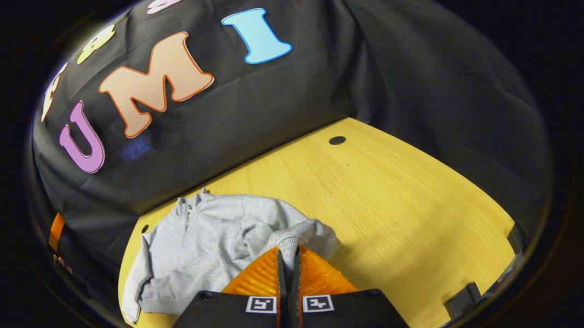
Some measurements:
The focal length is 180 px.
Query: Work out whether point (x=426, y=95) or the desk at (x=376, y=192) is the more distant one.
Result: point (x=426, y=95)
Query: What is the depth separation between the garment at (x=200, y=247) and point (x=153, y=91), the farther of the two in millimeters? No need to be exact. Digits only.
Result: 76
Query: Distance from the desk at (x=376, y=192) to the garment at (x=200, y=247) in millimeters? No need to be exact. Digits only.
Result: 440
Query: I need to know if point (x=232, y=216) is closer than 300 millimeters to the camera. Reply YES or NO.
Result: NO.
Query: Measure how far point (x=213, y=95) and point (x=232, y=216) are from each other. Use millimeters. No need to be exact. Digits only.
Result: 457
